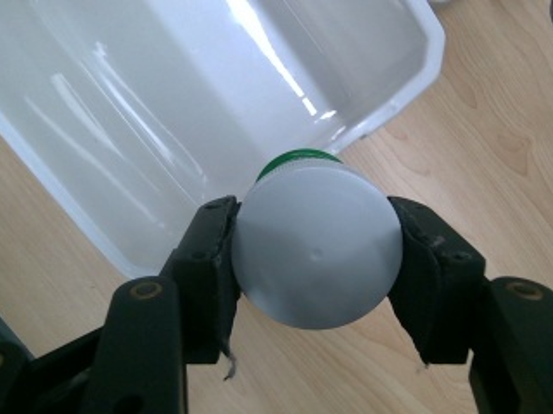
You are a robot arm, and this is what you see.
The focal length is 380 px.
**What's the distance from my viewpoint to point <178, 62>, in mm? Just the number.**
279

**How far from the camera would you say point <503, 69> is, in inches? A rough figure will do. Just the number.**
11

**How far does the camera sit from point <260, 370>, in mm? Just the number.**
312

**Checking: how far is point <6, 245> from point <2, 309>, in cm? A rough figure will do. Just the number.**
5

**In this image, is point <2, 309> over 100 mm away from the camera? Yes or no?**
yes

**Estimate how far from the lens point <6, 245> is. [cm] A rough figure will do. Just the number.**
30

